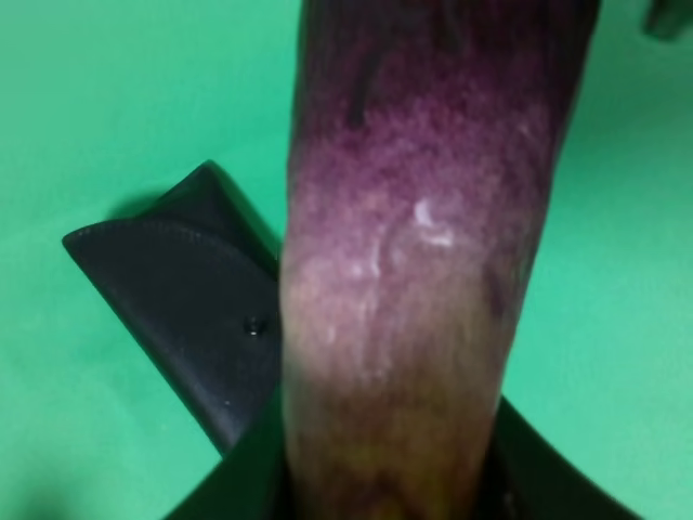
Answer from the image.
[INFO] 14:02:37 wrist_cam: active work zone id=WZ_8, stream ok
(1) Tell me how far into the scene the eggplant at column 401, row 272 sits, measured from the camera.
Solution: 2.6 inches
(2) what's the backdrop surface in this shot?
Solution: plain green surface
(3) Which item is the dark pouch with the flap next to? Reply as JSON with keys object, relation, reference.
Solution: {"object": "dark pouch", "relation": "next to", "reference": "purple eggplant"}
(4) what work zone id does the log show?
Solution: WZ_8
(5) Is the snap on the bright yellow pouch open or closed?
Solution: The pouch is black, not yellow, and I can't tell for sure whether its snap is fastened.
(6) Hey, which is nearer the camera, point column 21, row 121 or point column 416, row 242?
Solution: Point column 416, row 242
